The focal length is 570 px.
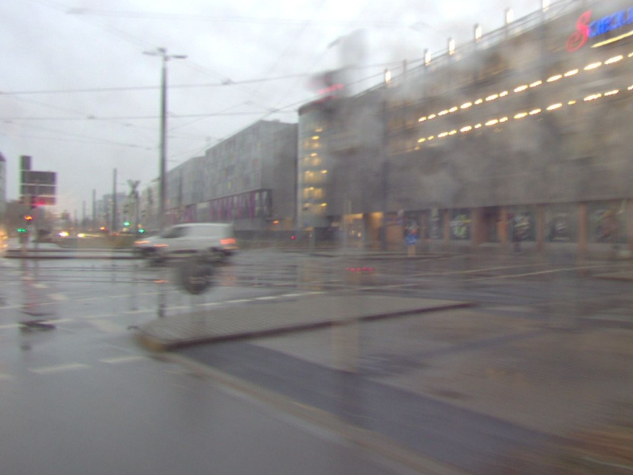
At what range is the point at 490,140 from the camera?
60.7 m

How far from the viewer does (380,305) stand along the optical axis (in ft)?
33.5

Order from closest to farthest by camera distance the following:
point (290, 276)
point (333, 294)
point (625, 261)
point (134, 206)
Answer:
1. point (333, 294)
2. point (290, 276)
3. point (625, 261)
4. point (134, 206)

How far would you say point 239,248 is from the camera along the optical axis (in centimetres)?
2737

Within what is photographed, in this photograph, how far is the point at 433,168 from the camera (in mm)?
71749

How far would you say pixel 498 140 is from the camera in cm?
6045

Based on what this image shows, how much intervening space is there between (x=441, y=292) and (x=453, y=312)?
425cm

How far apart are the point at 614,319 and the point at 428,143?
6489cm

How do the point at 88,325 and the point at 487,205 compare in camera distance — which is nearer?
the point at 88,325

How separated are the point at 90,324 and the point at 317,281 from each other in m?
8.44

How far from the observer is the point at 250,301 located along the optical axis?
12.3m

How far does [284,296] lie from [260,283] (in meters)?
3.88

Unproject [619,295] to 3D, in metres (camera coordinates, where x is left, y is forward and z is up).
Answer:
(-7.27, 12.94, -1.36)

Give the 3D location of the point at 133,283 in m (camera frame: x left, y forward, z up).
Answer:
(5.06, 16.96, -1.27)

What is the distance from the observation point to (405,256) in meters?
35.7

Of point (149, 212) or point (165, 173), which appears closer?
point (165, 173)

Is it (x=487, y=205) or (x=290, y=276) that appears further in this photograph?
(x=487, y=205)

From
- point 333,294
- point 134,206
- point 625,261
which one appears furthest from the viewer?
point 134,206

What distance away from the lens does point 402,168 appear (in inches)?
3104

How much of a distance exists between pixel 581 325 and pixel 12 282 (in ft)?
52.8

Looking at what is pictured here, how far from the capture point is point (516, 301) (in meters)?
11.8

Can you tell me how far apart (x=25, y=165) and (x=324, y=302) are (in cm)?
3532

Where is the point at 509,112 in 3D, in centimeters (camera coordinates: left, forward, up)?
(-2237, 6354, 1404)
